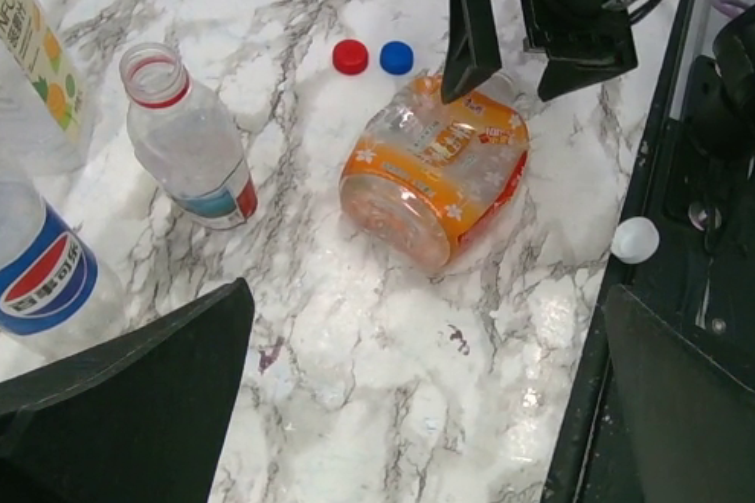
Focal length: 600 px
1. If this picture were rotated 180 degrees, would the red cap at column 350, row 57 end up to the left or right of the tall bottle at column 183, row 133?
left
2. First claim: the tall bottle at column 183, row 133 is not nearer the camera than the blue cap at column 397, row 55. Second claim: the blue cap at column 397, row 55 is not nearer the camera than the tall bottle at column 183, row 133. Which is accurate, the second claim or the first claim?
the second claim
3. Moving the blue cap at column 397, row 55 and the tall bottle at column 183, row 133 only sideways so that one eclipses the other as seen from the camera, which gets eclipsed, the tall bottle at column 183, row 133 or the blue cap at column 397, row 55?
the blue cap
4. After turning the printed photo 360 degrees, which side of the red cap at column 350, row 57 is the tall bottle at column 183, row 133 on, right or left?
left
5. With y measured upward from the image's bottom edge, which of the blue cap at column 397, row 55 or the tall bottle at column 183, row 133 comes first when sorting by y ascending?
the tall bottle
